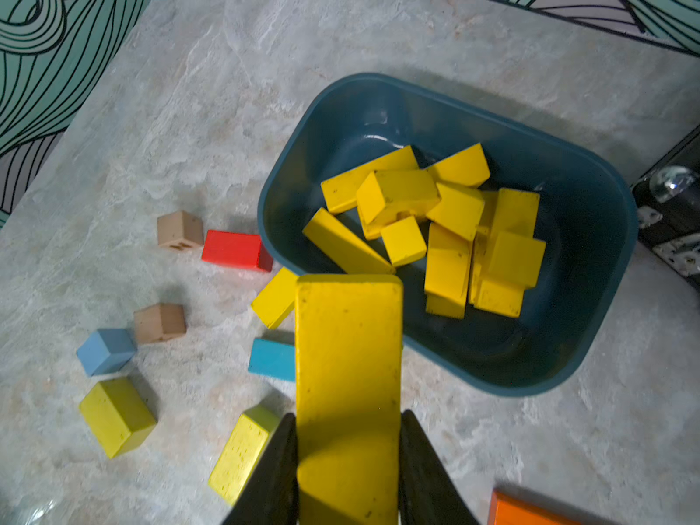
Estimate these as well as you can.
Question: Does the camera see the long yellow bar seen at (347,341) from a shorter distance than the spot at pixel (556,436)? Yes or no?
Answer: yes

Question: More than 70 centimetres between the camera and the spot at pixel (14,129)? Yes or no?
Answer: no

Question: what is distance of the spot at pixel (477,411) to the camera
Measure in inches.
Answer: around 9.3 inches

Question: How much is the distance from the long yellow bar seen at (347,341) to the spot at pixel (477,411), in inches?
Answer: around 8.1 inches

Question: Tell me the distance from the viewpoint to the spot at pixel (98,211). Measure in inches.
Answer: around 12.6 inches

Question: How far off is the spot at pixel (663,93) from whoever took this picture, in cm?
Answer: around 26.3 centimetres

